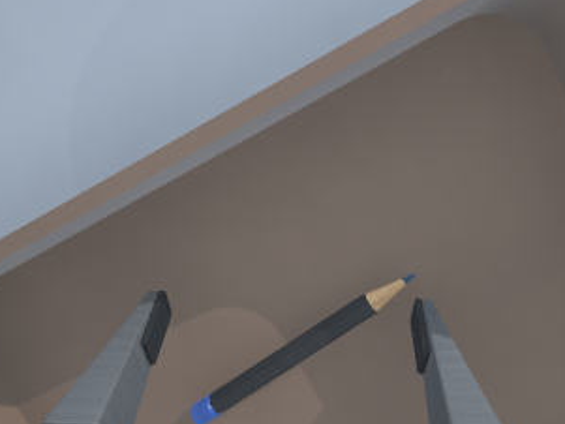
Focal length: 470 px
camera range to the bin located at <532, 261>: 137 mm
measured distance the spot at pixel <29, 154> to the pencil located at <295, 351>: 106 mm
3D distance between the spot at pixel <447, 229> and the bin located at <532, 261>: 27 mm
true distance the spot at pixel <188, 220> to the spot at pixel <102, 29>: 64 mm
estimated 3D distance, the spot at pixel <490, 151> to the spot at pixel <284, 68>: 66 mm
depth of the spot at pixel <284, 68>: 138 mm
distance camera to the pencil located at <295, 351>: 146 mm
